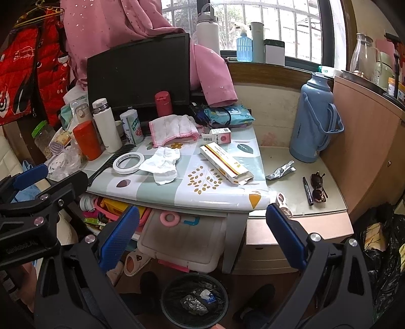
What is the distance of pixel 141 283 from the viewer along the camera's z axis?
0.660m

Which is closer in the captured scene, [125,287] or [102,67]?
[102,67]

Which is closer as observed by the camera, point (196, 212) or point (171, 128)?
point (196, 212)

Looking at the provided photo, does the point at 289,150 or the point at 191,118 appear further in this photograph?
the point at 289,150

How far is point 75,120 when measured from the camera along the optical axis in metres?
0.514

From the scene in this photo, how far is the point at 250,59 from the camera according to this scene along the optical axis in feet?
1.844

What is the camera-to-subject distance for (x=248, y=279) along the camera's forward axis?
0.699 meters

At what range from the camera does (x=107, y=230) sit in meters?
0.075

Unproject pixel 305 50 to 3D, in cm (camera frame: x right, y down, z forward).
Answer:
(59.8, -65.2, 58.3)

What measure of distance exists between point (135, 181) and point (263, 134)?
23.86 inches

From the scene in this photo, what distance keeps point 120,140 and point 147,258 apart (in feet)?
2.480

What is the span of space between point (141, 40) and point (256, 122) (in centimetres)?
62.4

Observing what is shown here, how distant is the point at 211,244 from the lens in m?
0.430

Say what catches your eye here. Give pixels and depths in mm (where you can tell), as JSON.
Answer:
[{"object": "small white-and-pink box", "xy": [218, 135], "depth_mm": 477}, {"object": "crumpled white tissue", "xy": [163, 164], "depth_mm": 396}, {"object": "crumpled foil wrapper", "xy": [281, 172], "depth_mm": 532}, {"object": "long opened white carton", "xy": [225, 163], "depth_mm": 380}, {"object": "black-lined trash bin", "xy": [194, 299]}, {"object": "blue thermos", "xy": [315, 118], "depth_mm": 431}]

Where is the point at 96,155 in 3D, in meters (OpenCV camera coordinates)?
(-0.405, -0.028, 0.491)

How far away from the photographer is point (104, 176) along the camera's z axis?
0.408 m

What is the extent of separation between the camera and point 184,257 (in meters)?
0.400

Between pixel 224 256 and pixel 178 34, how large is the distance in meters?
0.882
